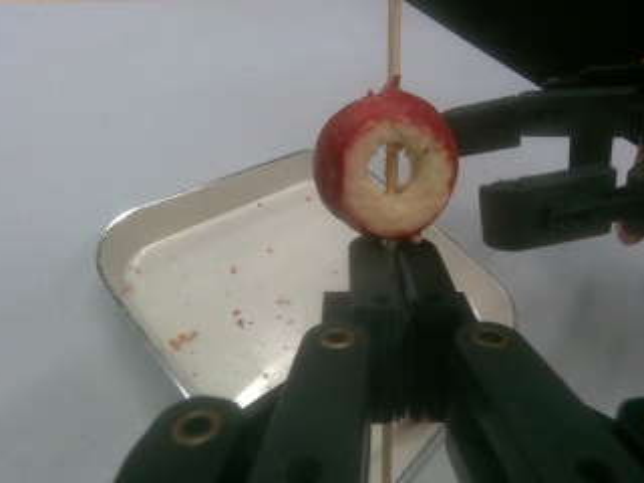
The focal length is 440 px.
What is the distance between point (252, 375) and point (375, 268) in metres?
0.098

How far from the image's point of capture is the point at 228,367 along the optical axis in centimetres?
17.2

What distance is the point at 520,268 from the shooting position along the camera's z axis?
25.7cm

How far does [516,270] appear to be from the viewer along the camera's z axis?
25.6 centimetres

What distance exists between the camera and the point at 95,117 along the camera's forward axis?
0.255 meters

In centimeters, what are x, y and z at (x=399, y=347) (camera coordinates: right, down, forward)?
(1.4, 1.9, 7.9)

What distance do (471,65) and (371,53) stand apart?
120 mm

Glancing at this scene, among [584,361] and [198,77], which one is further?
[198,77]

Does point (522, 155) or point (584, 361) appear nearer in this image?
point (584, 361)

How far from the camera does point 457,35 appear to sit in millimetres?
513

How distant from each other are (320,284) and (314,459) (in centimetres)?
16.2

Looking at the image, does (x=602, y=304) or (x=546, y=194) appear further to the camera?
(x=602, y=304)

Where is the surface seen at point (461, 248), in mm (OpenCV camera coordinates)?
(79, 4, 243)

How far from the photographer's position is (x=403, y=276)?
0.093 metres

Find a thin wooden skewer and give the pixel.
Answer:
[393,39]

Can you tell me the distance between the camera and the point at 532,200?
0.142 metres

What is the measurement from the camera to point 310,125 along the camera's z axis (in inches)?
11.93

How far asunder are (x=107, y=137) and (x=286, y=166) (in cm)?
10.0
